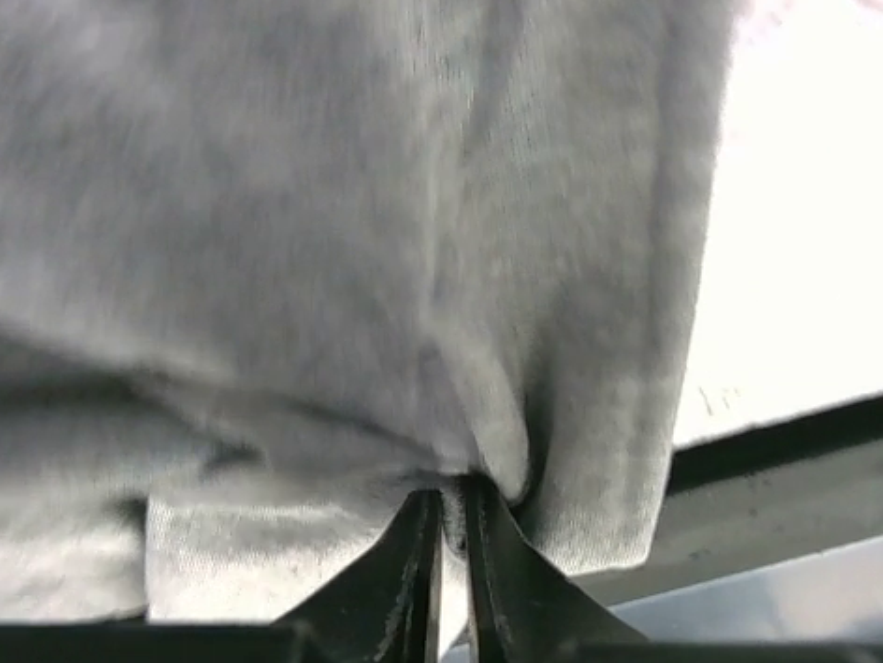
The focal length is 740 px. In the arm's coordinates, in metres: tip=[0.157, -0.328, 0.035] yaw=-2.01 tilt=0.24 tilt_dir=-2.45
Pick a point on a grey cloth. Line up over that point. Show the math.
Grey cloth: pixel (244, 242)
Where the gripper would land: (451, 495)
Offset right in the image ≈ -0.027 m
Offset up in the image ≈ 0.056 m
Image right, in the arm's axes = (cos(yaw), sin(yaw)) = (cos(-2.01), sin(-2.01)) = (-0.425, -0.905)
Image up, in the arm's axes = (-sin(yaw), cos(yaw)) = (0.905, -0.425)
Move = offset right · image right + offset up · image up = -0.027 · (-0.425, -0.905) + 0.056 · (0.905, -0.425) = (0.062, 0.001) m
Goal = tip + move = (0.157, -0.328) + (0.062, 0.001) = (0.219, -0.327) m
Distance to move = √(0.062² + 0.001²) = 0.062 m
Lined up to begin with (within 0.02 m)? 0.062 ≥ 0.02, so no
